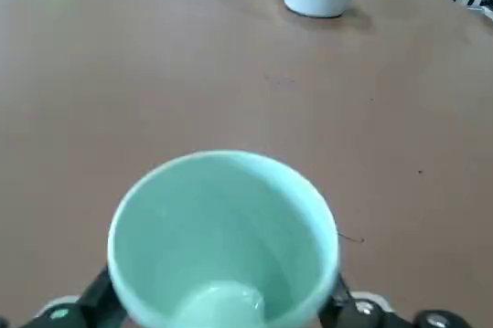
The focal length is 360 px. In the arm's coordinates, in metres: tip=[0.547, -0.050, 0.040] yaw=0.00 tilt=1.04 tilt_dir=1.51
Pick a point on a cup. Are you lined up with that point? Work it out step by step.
Cup: at (223, 243)
Going straight down, the gripper lands at: (221, 298)
Offset right in the picture ≈ -0.001 m
Offset up in the picture ≈ 0.011 m
Picture right, in the arm's axes = (cos(yaw), sin(yaw)) = (cos(0.00), sin(0.00)) = (1.000, 0.000)
Picture up, in the arm's axes = (-sin(yaw), cos(yaw)) = (0.000, 1.000)
Move = offset right × picture right + offset up × picture up = -0.001 × (1.000, 0.000) + 0.011 × (0.000, 1.000) = (-0.001, 0.011) m
New position = tip + move = (0.547, -0.050) + (-0.001, 0.011) = (0.546, -0.039) m
Length of the move = √((-0.001)² + 0.011²) = 0.011 m
Lined up (within 0.02 m)? 0.011 < 0.02, so yes
